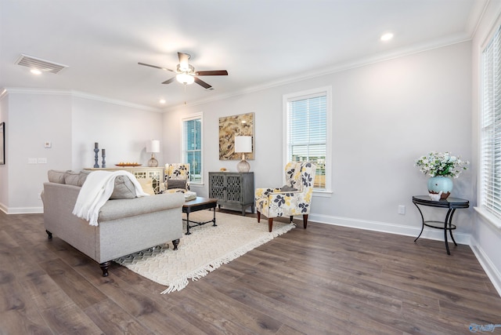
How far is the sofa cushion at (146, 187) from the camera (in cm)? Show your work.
Endpoints: (137, 179), (152, 179)
Actual span ≈ 22.6 cm
Apparent span = 152 - 137 = 15 px
Focal length ≈ 240 px
Distance from the camera = focal length · actual span / apparent span = 240 · 22.6 / 15 = 361.6 cm
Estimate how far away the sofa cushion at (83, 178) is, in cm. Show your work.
Endpoints: (89, 170), (79, 186)
Actual span ≈ 20.4 cm
Apparent span = √((89 - 79)² + (186 - 170)²) = 19 px
Distance from the camera = focal length · actual span / apparent span = 240 · 20.4 / 19 = 257.7 cm
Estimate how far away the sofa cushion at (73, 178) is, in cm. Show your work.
Endpoints: (64, 178), (79, 178)
Actual span ≈ 17.7 cm
Apparent span = 79 - 64 = 15 px
Distance from the camera = focal length · actual span / apparent span = 240 · 17.7 / 15 = 283.2 cm
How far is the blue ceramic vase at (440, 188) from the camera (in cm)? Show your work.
Endpoints: (427, 187), (453, 187)
Actual span ≈ 29.6 cm
Apparent span = 453 - 427 = 26 px
Distance from the camera = focal length · actual span / apparent span = 240 · 29.6 / 26 = 273.2 cm
